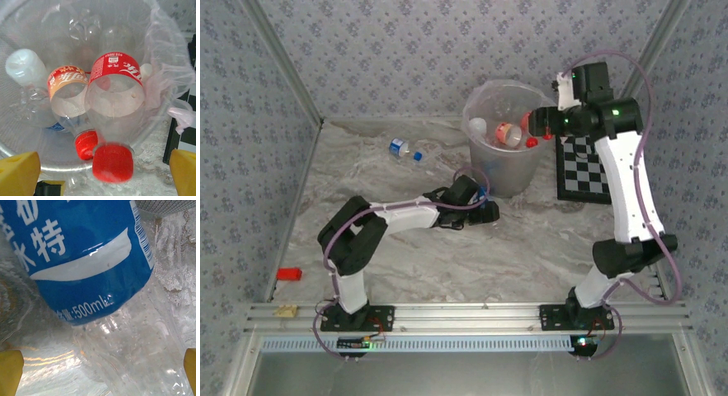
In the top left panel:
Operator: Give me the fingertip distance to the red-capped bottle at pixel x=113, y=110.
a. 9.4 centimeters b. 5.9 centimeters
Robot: b. 5.9 centimeters
